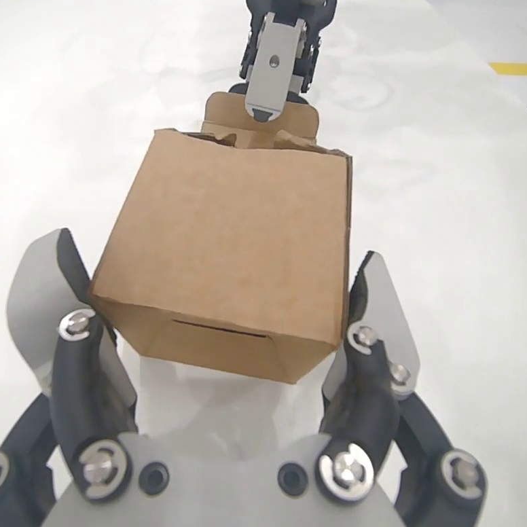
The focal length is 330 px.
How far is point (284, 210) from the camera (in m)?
0.113
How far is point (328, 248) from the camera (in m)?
0.102
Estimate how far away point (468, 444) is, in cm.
14.8
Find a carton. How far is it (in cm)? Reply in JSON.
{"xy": [227, 246], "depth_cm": 10.3}
